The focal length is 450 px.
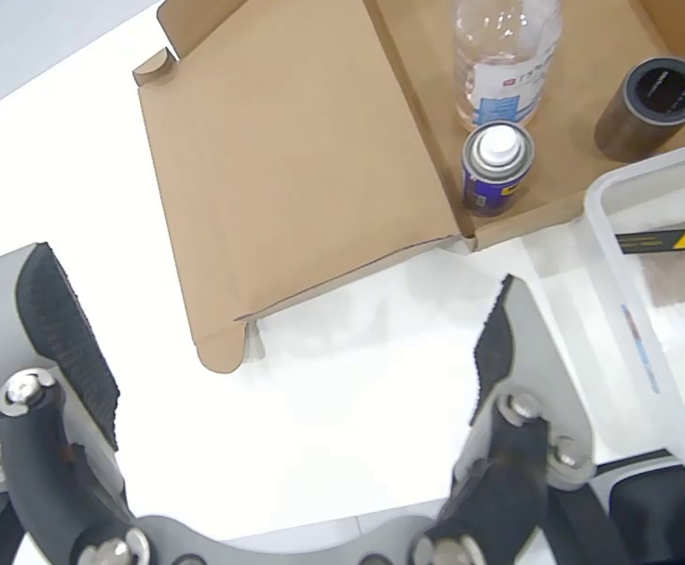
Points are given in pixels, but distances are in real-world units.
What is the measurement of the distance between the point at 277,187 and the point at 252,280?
89mm

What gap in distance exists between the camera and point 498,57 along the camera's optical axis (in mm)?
273

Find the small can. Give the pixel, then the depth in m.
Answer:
(498, 168), 0.292 m

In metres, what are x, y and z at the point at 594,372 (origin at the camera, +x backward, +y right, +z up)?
(-0.360, 0.194, -0.070)

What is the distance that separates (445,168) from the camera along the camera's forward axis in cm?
39.8

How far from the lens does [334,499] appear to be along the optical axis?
1.299 ft

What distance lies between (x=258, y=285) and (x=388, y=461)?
0.190 m

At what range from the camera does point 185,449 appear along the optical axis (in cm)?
43.4

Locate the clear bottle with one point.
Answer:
(509,39)

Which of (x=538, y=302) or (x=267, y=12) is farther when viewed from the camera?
(x=267, y=12)

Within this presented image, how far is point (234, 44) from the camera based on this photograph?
430 mm

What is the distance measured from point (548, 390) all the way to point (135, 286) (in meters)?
0.454

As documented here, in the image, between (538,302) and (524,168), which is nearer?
(524,168)

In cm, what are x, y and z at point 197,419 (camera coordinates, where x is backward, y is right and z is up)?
(-43.4, -14.4, -13.6)

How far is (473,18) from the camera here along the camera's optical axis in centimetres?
26.2

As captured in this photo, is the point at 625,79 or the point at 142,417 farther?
the point at 142,417

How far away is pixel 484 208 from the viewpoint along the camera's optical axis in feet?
1.160

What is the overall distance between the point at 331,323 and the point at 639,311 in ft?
0.758

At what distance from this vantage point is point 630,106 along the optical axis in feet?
1.002
